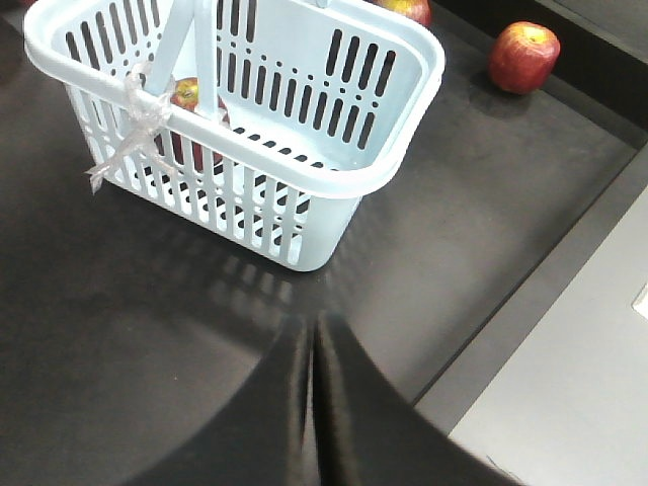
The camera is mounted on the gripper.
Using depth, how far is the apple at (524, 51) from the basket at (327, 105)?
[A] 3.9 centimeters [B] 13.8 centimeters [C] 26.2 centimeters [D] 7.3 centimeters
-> C
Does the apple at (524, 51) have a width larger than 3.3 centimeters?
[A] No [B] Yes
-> B
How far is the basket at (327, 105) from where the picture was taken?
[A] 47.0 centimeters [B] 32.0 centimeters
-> A
